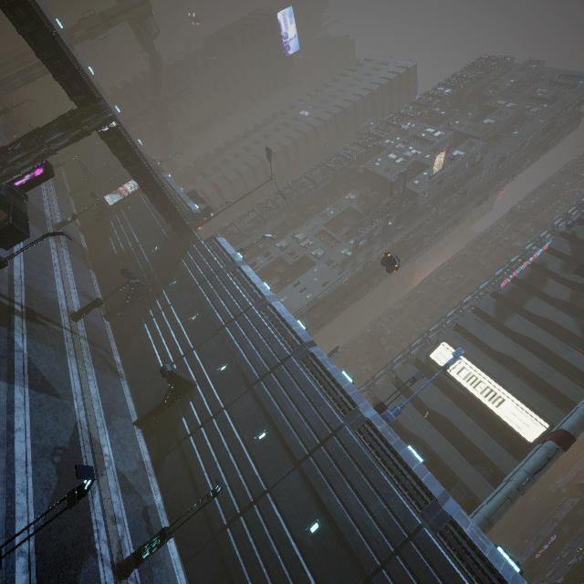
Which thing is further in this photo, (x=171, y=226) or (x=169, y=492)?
(x=171, y=226)

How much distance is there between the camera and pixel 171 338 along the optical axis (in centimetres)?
2538

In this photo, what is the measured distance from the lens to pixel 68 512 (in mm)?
12633

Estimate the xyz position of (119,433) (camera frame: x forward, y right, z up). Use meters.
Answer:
(19.03, -11.21, -9.25)

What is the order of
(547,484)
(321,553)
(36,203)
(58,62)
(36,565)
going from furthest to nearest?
(547,484) > (36,203) > (58,62) > (321,553) > (36,565)

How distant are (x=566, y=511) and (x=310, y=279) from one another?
44680 mm

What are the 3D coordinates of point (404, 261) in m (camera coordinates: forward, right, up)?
(51.12, 19.73, 5.35)

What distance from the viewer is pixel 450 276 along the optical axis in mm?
65688

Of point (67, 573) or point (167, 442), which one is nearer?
point (67, 573)

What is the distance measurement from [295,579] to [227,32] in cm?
10516

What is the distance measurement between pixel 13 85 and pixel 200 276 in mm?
47318

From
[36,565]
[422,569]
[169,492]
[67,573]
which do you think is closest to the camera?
[36,565]

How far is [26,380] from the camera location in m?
15.2

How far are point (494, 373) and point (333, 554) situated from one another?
2241cm

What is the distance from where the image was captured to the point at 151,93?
64250 mm

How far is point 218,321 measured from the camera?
25156mm

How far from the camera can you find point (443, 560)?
1386 cm

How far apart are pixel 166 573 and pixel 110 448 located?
7.16 metres

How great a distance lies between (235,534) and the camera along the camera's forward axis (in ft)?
53.9

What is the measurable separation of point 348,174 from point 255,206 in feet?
59.9

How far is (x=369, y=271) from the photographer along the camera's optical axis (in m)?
48.9

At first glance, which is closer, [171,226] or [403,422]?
[403,422]

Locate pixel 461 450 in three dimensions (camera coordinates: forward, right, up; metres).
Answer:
(26.53, 15.38, -14.38)
